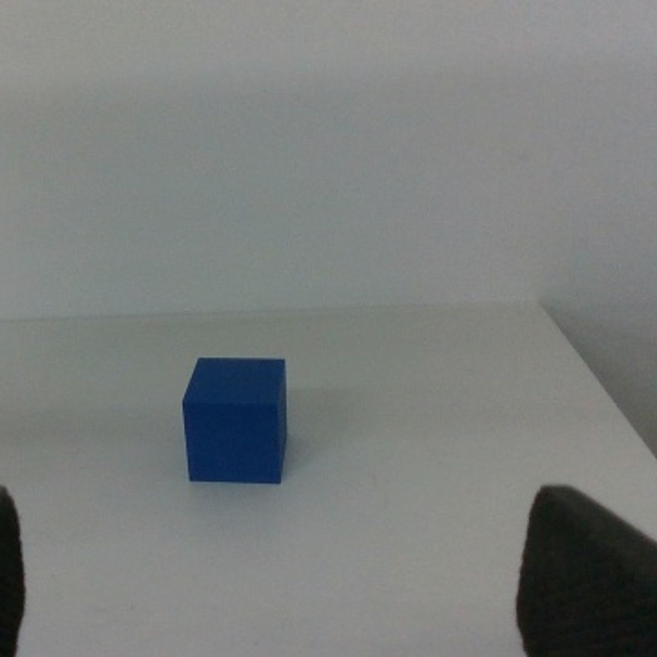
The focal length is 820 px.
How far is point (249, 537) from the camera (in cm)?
40.5
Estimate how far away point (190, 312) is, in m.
0.658
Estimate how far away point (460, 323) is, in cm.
61.9
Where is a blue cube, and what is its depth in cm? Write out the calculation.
Location: (234, 398)
Edge pixels: (234, 358), (234, 480)
Span in the image = 480 - 358 = 122 px
Real span ≈ 6.7 cm
Distance = focal length × real span / span in the image = 820 × 6.7 / 122 = 45.0 cm
